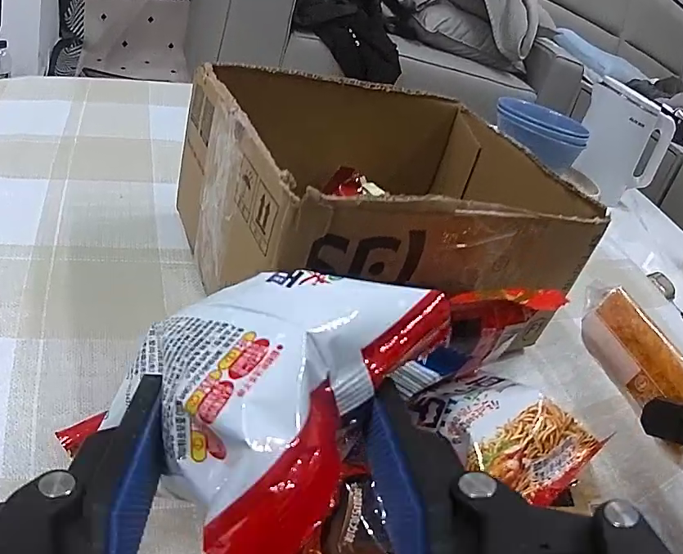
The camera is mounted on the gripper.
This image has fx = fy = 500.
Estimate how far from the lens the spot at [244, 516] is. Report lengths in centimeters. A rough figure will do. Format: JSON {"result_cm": 9}
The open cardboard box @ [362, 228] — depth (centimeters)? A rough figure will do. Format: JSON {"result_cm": 22}
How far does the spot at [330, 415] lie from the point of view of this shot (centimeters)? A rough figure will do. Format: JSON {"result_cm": 11}
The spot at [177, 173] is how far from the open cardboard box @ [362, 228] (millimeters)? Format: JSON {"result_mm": 268}
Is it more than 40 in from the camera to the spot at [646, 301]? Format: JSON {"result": false}
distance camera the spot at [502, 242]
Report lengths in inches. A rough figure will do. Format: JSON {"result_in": 11}
